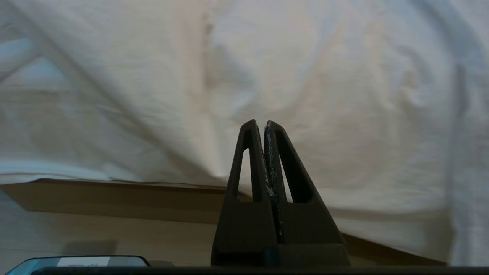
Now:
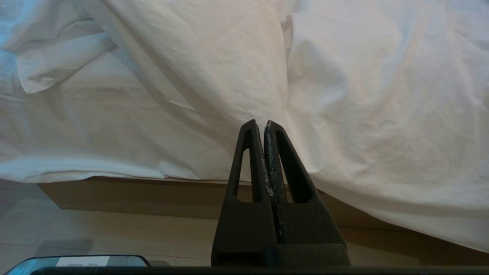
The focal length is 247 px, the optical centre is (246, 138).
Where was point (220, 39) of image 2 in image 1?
[129, 44]
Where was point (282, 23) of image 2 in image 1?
[206, 25]
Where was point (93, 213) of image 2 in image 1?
[57, 214]
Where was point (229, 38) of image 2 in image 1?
[138, 43]
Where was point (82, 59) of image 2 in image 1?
[15, 62]
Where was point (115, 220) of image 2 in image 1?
[78, 222]
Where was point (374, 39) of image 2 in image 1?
[290, 43]
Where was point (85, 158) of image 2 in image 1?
[33, 160]
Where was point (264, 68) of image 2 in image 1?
[173, 72]
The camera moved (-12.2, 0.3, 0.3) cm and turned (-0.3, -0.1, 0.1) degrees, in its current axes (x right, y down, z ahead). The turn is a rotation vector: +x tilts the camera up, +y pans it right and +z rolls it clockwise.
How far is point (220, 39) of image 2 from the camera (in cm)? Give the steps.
Match in image 1: (129, 44)
Lens distortion: small
With the camera's turn undone = (129, 44) rotated by (0.3, 0.1, -0.1) degrees = (129, 43)
Disparity in x = 129 - 220 = -91 px
Pixels from centre = 129 - 246 = -117 px
Depth = (focal length * move right - pixels from centre * move ahead) / disparity = (247 * (-12.2) - (-117) * 0.3) / (-91) = (-3013.4 - (-35.1)) / (-91) = -2978.3 / (-91) = 32.7 cm
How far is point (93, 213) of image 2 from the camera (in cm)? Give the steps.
Match in image 1: (57, 214)
Lens distortion: small
With the camera's turn undone = (57, 214) rotated by (0.3, 0.1, -0.1) degrees = (58, 213)
Disparity in x = 58 - 93 = -35 px
Pixels from centre = 58 - 246 = -188 px
Depth = (focal length * move right - pixels from centre * move ahead) / disparity = (247 * (-12.2) - (-188) * 0.3) / (-35) = (-3013.4 - (-56.4)) / (-35) = -2957 / (-35) = 84.5 cm
